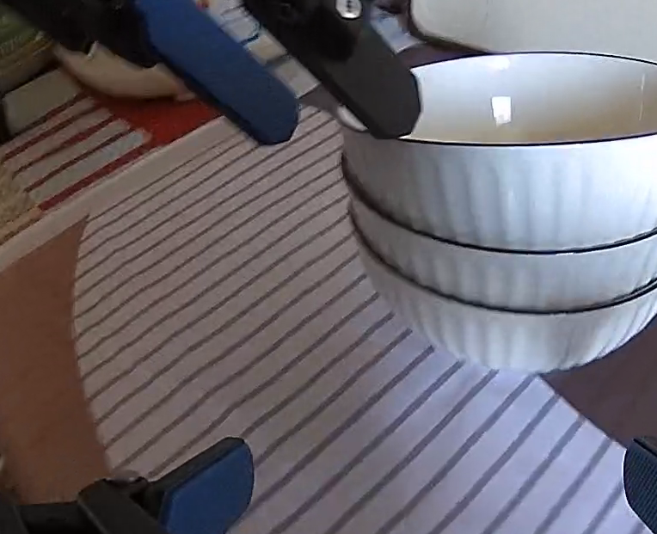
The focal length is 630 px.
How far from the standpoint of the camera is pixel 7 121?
458 millimetres

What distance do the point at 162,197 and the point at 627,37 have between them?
288mm

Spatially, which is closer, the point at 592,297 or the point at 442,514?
the point at 592,297

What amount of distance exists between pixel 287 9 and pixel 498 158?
6.1 centimetres

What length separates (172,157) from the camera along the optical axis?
38.1 cm

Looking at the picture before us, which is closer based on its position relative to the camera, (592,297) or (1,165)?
(592,297)

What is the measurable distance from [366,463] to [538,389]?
2.64 inches

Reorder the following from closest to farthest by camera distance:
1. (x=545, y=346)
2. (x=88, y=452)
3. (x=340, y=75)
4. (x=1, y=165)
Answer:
(x=340, y=75) < (x=545, y=346) < (x=88, y=452) < (x=1, y=165)

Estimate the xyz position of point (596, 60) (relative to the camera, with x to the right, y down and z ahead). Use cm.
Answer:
(9.4, -7.7, 20.9)

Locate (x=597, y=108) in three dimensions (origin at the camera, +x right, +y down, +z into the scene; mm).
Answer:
(94, -58, 210)

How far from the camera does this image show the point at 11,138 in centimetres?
45.2

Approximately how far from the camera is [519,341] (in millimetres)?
173

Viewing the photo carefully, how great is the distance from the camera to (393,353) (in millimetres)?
240

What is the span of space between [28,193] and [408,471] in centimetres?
31.1

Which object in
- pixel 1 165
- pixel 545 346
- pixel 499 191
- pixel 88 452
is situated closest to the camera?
pixel 499 191

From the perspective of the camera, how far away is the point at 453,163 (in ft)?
0.48

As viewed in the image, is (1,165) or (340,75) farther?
(1,165)

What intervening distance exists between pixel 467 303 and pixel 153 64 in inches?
4.19

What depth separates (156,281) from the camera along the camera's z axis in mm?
294

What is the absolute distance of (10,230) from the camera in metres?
0.35

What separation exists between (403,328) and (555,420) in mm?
71

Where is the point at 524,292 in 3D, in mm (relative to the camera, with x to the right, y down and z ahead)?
(51, 7, 163)

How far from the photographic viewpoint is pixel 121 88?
431 millimetres
